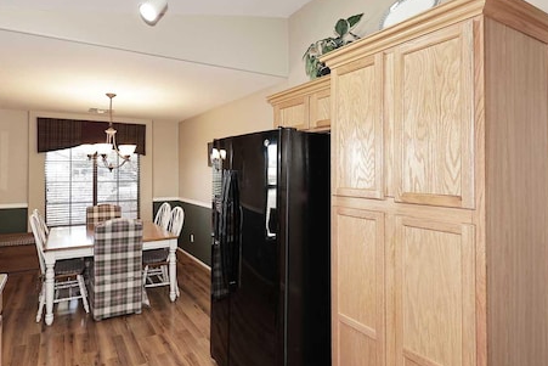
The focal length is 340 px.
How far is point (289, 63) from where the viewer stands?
10.7ft

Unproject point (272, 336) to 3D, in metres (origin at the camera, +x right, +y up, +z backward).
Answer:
(-0.02, -0.89, -2.05)

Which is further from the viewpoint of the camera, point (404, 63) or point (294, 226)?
point (294, 226)

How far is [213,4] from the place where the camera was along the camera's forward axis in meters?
2.59

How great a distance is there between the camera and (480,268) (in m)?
1.37

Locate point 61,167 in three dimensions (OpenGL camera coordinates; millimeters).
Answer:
(-3586, 266, -5342)

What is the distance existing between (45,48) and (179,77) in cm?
119

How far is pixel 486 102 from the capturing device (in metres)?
1.35

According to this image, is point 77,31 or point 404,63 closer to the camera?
point 404,63

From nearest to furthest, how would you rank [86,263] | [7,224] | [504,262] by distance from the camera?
[504,262], [86,263], [7,224]

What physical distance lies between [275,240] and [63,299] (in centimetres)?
258

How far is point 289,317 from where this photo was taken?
6.72 ft

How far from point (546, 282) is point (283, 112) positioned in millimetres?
1812

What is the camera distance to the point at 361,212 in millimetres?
1796

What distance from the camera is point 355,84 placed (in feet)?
5.90

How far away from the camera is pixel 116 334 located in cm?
304

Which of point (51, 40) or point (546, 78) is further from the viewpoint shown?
point (51, 40)

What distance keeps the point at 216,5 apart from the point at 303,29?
83 cm

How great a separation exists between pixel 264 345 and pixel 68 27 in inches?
98.3

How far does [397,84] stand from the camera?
1.59 meters

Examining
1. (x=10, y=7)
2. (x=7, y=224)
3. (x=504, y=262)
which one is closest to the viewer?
(x=504, y=262)

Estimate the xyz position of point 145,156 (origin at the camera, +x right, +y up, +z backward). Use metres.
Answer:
(-2.39, 0.50, -6.04)

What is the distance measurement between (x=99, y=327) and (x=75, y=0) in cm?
283
